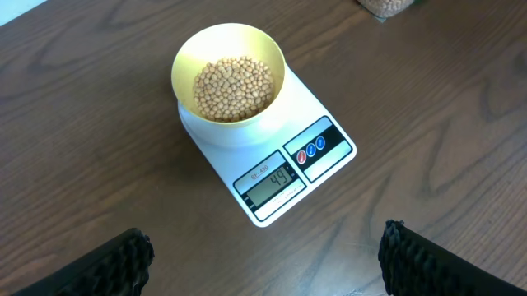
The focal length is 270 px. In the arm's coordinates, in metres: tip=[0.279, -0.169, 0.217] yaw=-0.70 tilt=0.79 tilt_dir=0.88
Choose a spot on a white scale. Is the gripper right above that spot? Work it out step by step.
White scale: at (272, 169)
Spot straight below the gripper: (264, 241)
Error right in the picture ~ 0.008 m
Error up in the picture ~ 0.080 m
Picture right, in the arm's axes = (cos(yaw), sin(yaw)) = (cos(-0.70), sin(-0.70)) = (0.765, -0.644)
Picture up, in the arm's axes = (-sin(yaw), cos(yaw)) = (0.644, 0.765)
Move = error right * picture right + error up * picture up = 0.008 * (0.765, -0.644) + 0.080 * (0.644, 0.765) = (0.058, 0.056) m
Goal = tip + move = (0.279, -0.169) + (0.058, 0.056) = (0.337, -0.113) m
Distance to move = sqrt(0.058**2 + 0.056**2) = 0.081 m
Lined up (within 0.02 m)? 0.081 >= 0.02, so no
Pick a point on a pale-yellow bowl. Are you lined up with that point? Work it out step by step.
Pale-yellow bowl: at (227, 40)
Spot straight below the gripper: (264, 241)
Error right in the picture ~ -0.045 m
Error up in the picture ~ 0.218 m
Picture right, in the arm's axes = (cos(yaw), sin(yaw)) = (cos(-0.70), sin(-0.70)) = (0.765, -0.644)
Picture up, in the arm's axes = (-sin(yaw), cos(yaw)) = (0.644, 0.765)
Move = error right * picture right + error up * picture up = -0.045 * (0.765, -0.644) + 0.218 * (0.644, 0.765) = (0.106, 0.196) m
Goal = tip + move = (0.279, -0.169) + (0.106, 0.196) = (0.385, 0.027) m
Distance to move = sqrt(0.106**2 + 0.196**2) = 0.223 m
Lined up (within 0.02 m)? 0.223 >= 0.02, so no
